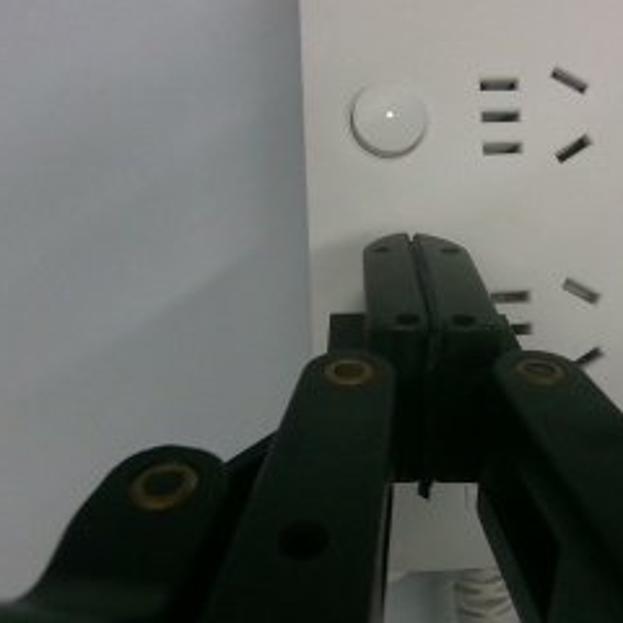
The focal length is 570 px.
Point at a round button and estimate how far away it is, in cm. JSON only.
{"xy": [388, 107], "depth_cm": 11.1}
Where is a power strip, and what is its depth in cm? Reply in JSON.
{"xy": [473, 94], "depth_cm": 11.3}
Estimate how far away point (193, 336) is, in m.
0.139
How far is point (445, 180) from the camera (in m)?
0.113
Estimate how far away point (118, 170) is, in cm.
14.1
